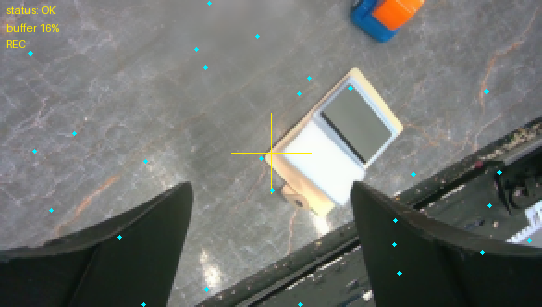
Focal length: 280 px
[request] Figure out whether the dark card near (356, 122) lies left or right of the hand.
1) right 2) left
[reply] 1
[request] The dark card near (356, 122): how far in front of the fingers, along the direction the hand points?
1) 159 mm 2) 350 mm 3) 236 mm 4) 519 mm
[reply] 1
